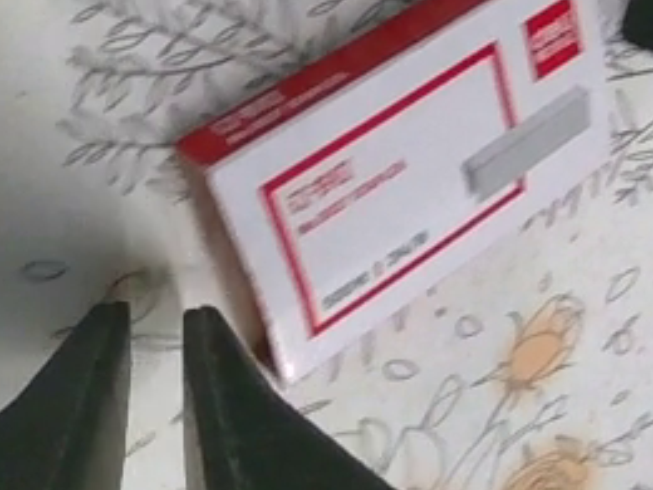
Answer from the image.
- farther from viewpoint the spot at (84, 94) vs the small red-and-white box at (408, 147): small red-and-white box at (408, 147)
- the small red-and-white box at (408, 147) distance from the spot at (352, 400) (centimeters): 5.1
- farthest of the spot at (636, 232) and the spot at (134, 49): spot at (636, 232)
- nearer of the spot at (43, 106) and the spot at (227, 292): spot at (43, 106)
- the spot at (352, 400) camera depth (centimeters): 18.4
